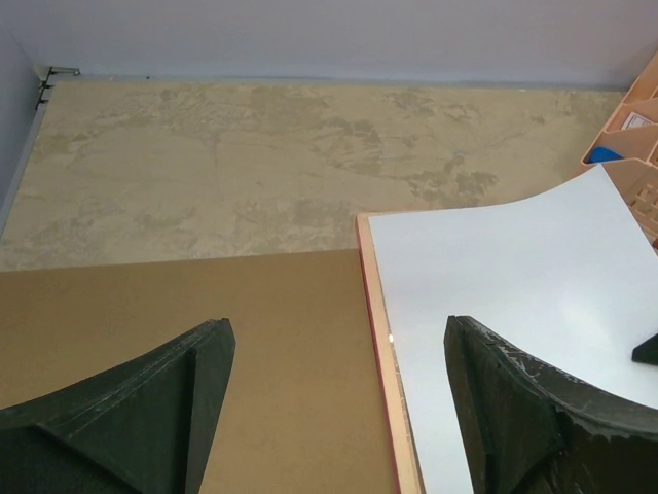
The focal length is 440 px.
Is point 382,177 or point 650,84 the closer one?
point 382,177

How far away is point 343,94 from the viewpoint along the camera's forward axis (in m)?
0.66

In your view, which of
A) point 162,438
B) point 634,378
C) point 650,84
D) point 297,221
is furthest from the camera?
point 650,84

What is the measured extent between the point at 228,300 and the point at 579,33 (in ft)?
2.13

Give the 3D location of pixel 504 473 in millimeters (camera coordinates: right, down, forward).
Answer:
(39, 50, 94)

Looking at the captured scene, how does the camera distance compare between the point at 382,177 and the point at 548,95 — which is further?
the point at 548,95

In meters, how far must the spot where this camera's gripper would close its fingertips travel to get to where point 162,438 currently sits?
0.07

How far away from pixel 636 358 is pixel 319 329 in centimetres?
31.2

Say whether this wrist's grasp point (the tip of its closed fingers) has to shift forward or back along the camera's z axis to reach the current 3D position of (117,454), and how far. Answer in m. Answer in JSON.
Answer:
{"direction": "back", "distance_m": 0.067}

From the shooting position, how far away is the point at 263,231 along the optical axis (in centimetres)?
53.1

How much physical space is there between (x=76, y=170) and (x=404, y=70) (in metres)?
0.49

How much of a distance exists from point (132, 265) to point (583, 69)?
0.74 m

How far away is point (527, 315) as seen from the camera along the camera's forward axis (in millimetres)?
460

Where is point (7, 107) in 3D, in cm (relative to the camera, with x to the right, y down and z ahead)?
(-41.5, -18.0, 60.3)

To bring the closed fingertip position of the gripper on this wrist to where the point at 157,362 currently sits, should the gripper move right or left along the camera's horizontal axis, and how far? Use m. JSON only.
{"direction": "left", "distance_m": 0.042}

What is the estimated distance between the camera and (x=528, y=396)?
0.08 m

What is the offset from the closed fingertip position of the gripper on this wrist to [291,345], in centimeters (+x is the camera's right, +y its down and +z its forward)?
(-4.2, 7.5, 31.2)

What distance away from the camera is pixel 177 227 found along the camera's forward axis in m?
0.53

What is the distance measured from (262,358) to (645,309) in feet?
1.26

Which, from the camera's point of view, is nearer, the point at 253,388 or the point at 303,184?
the point at 253,388

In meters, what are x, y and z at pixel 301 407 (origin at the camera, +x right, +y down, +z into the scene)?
(-0.026, 0.155, 0.429)

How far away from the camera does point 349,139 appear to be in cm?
61.5

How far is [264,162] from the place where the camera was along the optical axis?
58.6cm

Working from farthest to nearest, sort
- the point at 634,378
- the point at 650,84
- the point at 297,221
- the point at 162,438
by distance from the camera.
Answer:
the point at 650,84 → the point at 297,221 → the point at 634,378 → the point at 162,438

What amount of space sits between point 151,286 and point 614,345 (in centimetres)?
48.2

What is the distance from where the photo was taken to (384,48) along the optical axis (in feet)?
2.17

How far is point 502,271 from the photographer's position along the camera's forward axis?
0.49m
